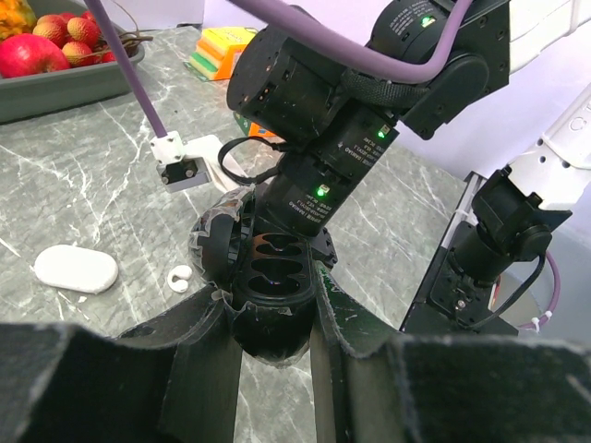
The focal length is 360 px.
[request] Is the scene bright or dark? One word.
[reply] Bright
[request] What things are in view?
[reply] Robot arms, fruit in a grey container, a white oval object, a small white item, a colourful stack, cables
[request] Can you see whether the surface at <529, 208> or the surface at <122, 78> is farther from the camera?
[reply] the surface at <122, 78>
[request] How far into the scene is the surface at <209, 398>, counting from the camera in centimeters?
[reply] 7.0 centimeters
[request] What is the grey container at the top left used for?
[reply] Holding fruit
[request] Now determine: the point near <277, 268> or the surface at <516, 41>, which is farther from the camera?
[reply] the surface at <516, 41>
